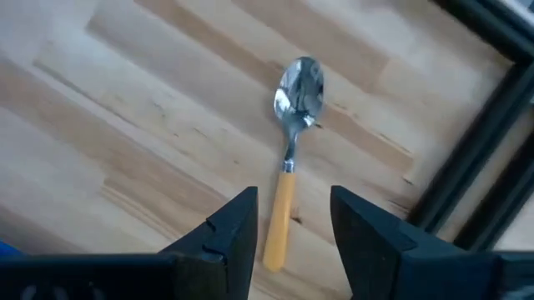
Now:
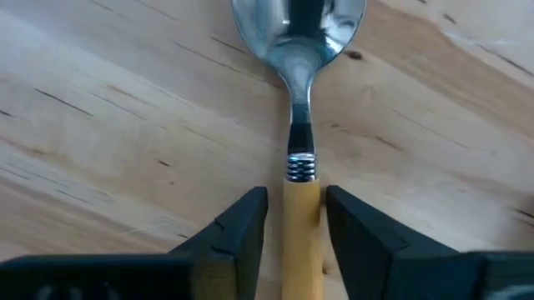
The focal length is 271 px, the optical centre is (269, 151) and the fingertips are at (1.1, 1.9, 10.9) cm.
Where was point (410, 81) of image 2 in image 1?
[339, 137]
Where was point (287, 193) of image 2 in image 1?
[280, 177]
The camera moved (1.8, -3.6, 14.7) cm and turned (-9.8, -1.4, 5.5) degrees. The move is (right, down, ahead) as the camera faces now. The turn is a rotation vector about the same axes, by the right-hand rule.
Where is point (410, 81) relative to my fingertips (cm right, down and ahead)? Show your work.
In image 1: (339, 137)
Lens distortion: small
Corrected for the turn = (339, 137) rotated by (9.8, 1.4, -5.5) degrees = (344, 82)
Shift in x = 344 - 410 = -66 px
Pixels from centre = 344 - 269 = 75 px
Depth = (focal length × move right - pixels from centre × move ahead) / shift = (271 × 1.8 - 75 × 14.7) / (-66) = (487.8 - 1102.5) / (-66) = -614.7 / (-66) = 9.3 cm
Right of the camera = (x - centre x) × depth / focal length = (410 - 269) × 9.3 / 271 = 4.8 cm
Down from the camera = (y - centre y) × depth / focal length = (81 - 151) × 9.3 / 271 = -2.4 cm
Offset = (right, down, depth) - fingertips = (4.8, -2.4, 9.3) - (1.1, 1.9, 10.9) = (3.7, -4.3, -1.6) cm
Would closing now pinch that exact spot? no
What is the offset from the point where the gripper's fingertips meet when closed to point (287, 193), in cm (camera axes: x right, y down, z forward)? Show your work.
In image 1: (280, 177)
Lens distortion: small
Corrected for the turn = (280, 177) rotated by (9.8, 1.4, -5.5) degrees = (287, 129)
Shift in y = 129 - 193 = -64 px
Pixels from centre = 129 - 151 = -22 px
Depth = (focal length × move down - pixels from centre × move ahead) / shift = (271 × (-3.6) - (-22) × 14.7) / (-64) = (-975.6 - (-323.4)) / (-64) = -652.2 / (-64) = 10.2 cm
Right of the camera = (x - centre x) × depth / focal length = (287 - 269) × 10.2 / 271 = 0.7 cm
Down from the camera = (y - centre y) × depth / focal length = (193 - 151) × 10.2 / 271 = 1.6 cm
Offset = (right, down, depth) - fingertips = (0.7, 1.6, 10.2) - (1.1, 1.9, 10.9) = (-0.4, -0.3, -0.7) cm
Would closing now pinch that exact spot? yes
